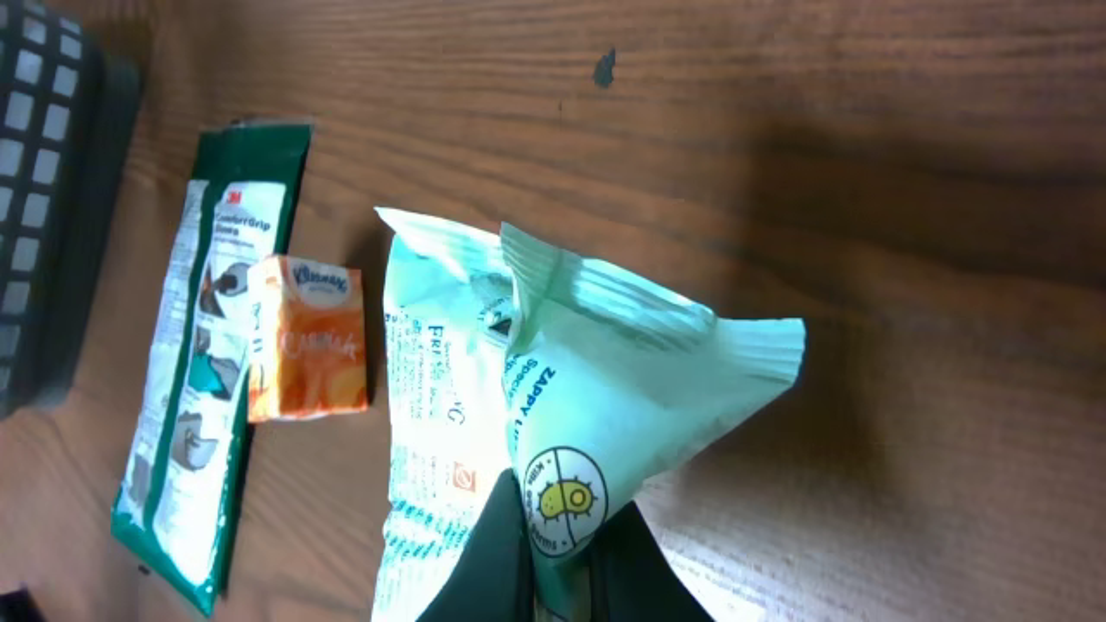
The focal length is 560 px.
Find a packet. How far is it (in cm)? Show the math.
Position in the image: (175, 510)
Edges: (162, 575), (249, 125)
Size in the image = sqrt((249 - 162)**2 + (575 - 125)**2) = 458 px
True size ~ 29.8 cm
Distance = focal length * true size / size in the image = 560 * 29.8 / 458 = 36.4 cm
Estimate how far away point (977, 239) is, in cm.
15.6
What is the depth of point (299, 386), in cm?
25.2
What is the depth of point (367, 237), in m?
0.30
